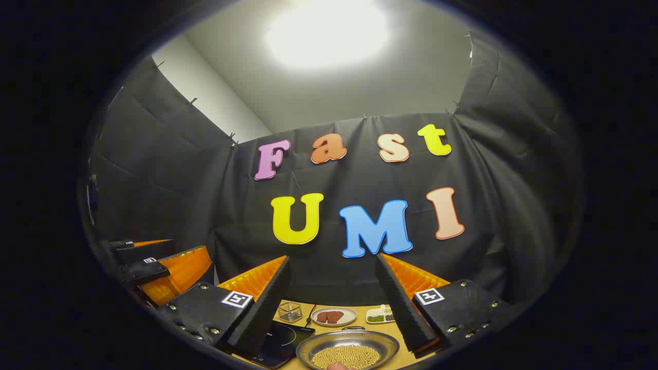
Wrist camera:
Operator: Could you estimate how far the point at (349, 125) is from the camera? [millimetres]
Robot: 1159 millimeters.
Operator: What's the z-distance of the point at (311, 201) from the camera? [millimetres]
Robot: 932 millimeters.
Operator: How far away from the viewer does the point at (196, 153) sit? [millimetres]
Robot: 942 millimeters.
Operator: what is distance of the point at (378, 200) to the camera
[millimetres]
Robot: 852 millimeters.
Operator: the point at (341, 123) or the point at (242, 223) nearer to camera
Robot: The point at (242, 223).
